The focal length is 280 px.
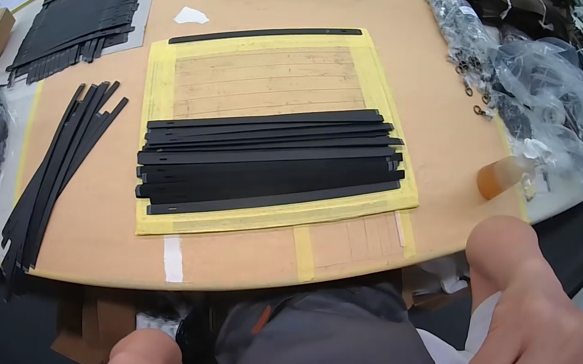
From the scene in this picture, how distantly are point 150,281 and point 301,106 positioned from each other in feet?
1.25

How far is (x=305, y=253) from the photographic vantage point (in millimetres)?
411

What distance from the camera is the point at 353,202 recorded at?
435 mm

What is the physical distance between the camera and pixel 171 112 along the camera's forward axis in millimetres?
441

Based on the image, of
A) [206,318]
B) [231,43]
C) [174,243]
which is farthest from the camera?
[206,318]

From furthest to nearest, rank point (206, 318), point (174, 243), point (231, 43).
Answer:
point (206, 318)
point (231, 43)
point (174, 243)

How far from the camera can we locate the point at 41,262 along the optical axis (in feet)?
1.11

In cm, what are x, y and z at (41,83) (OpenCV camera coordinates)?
(-57.5, -22.4, 42.5)

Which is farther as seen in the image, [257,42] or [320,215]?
[257,42]

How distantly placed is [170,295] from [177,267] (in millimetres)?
467

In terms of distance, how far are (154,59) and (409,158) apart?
20.41 inches

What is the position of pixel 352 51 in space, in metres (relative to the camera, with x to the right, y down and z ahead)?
(0.134, -0.263, 0.524)

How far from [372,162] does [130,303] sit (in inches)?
31.93

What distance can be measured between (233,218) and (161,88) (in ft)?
0.89

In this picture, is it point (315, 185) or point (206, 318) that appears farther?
point (206, 318)

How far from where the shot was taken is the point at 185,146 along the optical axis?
0.41 m

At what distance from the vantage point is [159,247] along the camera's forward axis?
15.21 inches

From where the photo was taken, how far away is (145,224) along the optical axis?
0.38 meters

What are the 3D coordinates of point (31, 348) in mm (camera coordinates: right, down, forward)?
(-895, 655, 532)

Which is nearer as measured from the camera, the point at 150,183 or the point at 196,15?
the point at 150,183

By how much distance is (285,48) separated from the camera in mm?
504

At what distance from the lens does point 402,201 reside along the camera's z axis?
44.7 cm

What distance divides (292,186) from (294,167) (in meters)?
0.03
